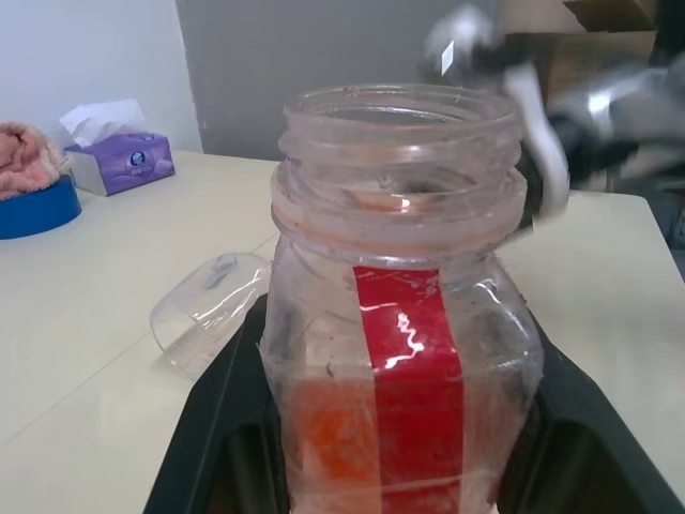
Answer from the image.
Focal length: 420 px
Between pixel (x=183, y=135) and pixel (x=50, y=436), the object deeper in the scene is pixel (x=183, y=135).
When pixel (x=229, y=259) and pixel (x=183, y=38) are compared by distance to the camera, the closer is pixel (x=229, y=259).
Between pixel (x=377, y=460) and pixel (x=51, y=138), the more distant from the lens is pixel (x=51, y=138).
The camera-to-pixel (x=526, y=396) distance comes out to 61 millimeters.
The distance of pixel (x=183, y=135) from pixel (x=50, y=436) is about 727 millimeters.
